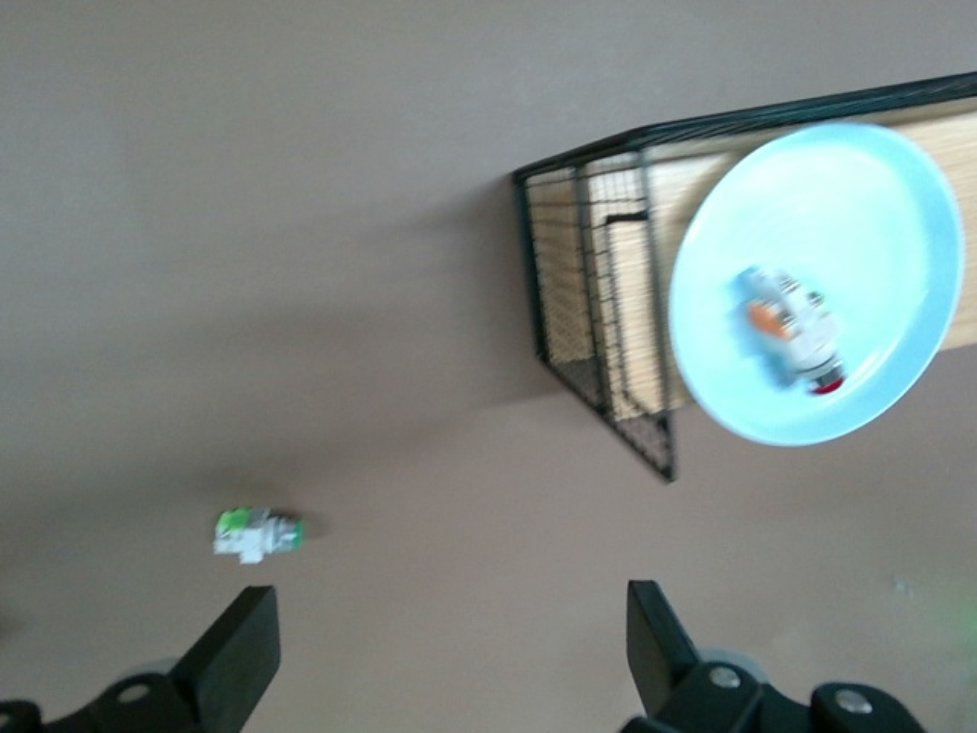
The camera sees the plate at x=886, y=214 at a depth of 13.6 inches.
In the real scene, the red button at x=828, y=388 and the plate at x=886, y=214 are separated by 4.3 inches, point to point.
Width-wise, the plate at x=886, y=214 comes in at 7.4 inches.
